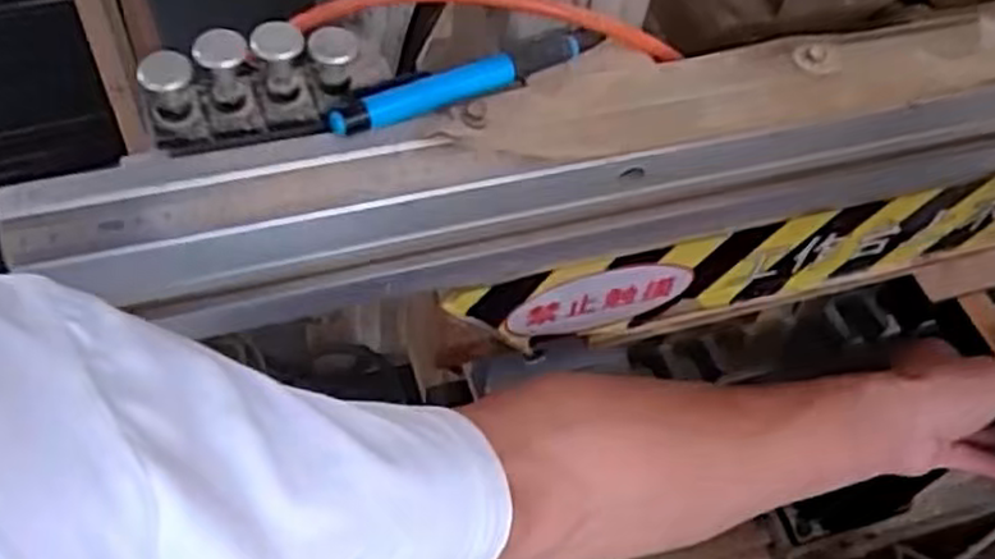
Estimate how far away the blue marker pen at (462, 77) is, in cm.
37.0
